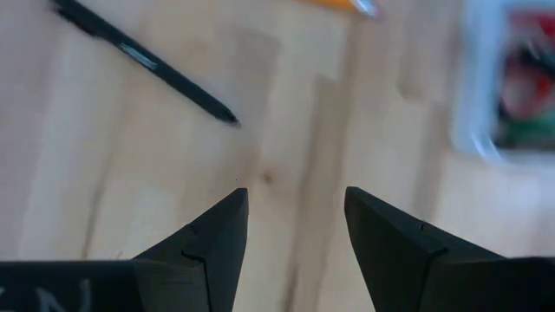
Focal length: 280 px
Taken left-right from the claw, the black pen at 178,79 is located 0.073 m to the left.
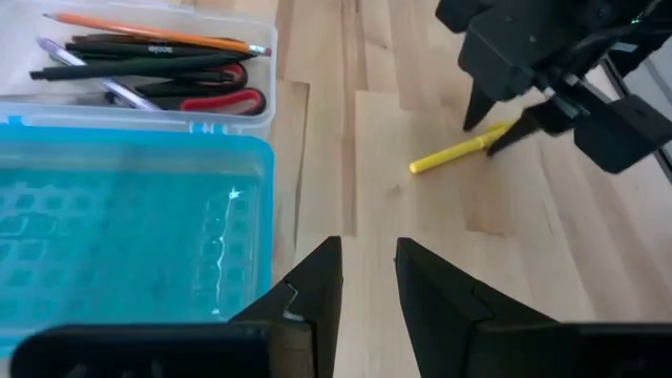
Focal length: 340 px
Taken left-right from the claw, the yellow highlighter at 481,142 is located 0.121 m to the right.
